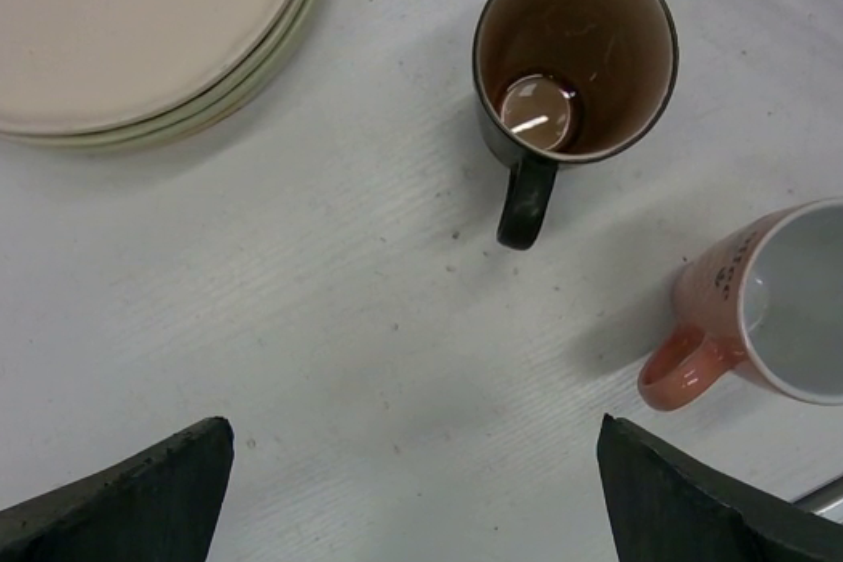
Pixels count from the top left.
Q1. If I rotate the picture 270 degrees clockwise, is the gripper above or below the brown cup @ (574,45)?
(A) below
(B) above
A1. A

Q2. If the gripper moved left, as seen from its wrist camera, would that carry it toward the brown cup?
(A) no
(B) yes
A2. A

